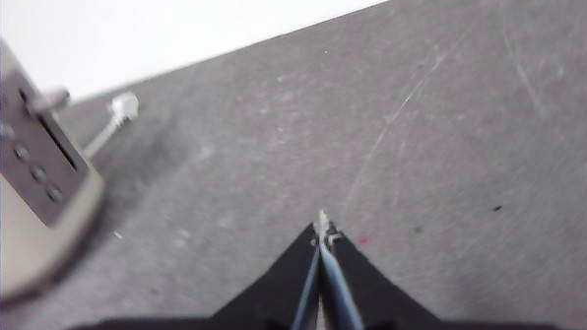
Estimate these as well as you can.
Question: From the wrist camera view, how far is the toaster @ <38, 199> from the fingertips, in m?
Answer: 0.315 m

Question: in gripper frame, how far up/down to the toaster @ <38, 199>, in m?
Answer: 0.094 m down

